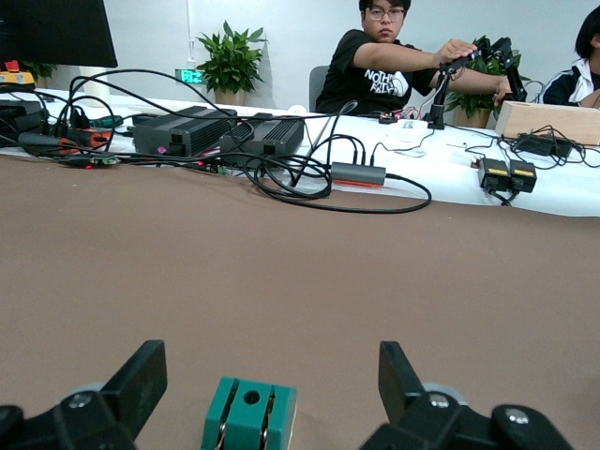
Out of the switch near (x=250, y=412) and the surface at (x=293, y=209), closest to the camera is the switch near (x=250, y=412).
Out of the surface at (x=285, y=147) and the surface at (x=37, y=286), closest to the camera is the surface at (x=37, y=286).
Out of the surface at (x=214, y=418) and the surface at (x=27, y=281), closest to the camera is the surface at (x=214, y=418).
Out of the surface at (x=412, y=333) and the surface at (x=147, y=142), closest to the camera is the surface at (x=412, y=333).
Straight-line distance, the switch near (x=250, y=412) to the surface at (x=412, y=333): 0.17 meters.
